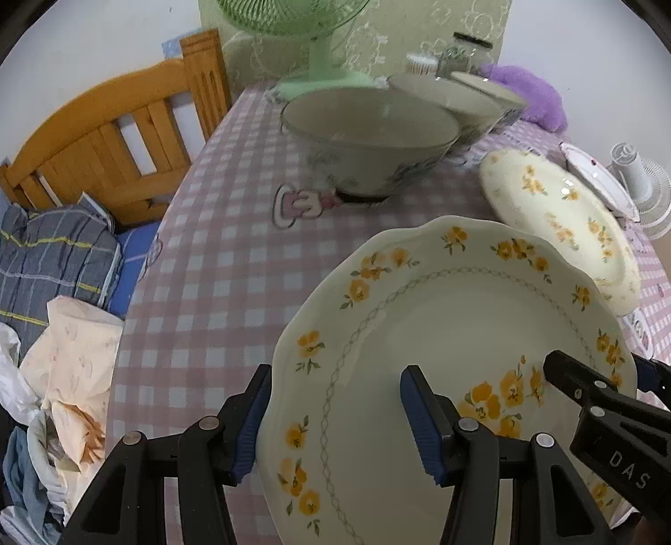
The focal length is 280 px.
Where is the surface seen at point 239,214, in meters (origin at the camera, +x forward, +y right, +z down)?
(0.210, -0.077, -0.047)

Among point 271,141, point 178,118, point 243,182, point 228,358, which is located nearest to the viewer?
point 228,358

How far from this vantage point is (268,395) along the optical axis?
9.5 cm

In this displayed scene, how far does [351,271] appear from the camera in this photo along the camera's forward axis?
121 millimetres

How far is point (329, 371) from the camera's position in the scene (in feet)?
0.362

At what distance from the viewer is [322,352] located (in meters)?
0.110

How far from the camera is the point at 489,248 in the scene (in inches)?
5.49

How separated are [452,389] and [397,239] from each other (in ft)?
0.259

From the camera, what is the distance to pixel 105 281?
49.9cm

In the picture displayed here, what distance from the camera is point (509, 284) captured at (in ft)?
0.458

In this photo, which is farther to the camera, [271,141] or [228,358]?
[271,141]

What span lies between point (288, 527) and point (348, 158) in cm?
17.6

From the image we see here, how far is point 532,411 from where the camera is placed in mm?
108

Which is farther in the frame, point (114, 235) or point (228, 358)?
point (114, 235)

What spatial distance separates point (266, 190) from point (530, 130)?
0.493 meters

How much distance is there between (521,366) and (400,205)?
0.151 metres

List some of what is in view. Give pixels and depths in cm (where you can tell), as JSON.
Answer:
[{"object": "larger yellow-flowered plate", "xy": [560, 218], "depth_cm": 21.5}, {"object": "small pink-flowered plate", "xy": [595, 174]}]

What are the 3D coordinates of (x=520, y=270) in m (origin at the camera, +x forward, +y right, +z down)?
(0.138, 0.110, -0.004)
